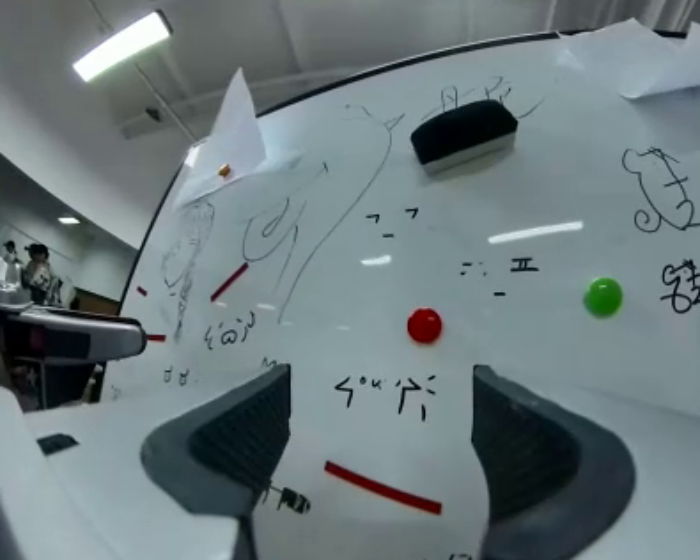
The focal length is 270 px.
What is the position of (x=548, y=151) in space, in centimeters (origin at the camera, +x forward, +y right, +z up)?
(21.7, 21.1, 13.1)

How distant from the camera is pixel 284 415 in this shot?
0.311ft

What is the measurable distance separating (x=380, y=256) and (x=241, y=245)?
22.5 centimetres

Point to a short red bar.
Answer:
(385,490)

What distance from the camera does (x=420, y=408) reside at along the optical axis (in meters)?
0.209

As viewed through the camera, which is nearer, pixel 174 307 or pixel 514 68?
pixel 514 68

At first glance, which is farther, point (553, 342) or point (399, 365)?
point (399, 365)

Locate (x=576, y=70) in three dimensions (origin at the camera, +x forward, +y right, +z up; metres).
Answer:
(0.217, 0.308, 0.276)

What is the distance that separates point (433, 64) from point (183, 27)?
302.4 cm

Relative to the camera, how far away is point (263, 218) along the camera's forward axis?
15.18 inches

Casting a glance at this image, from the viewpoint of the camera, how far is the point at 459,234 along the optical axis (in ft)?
0.789

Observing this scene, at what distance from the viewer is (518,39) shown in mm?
278

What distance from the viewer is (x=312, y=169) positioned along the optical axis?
37.4 cm

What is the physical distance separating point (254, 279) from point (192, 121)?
3547 millimetres

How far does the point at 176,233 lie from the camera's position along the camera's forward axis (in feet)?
1.681

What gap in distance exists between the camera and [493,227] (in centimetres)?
22.6

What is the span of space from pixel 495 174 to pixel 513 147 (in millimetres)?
44

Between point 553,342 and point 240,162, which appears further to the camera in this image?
point 240,162
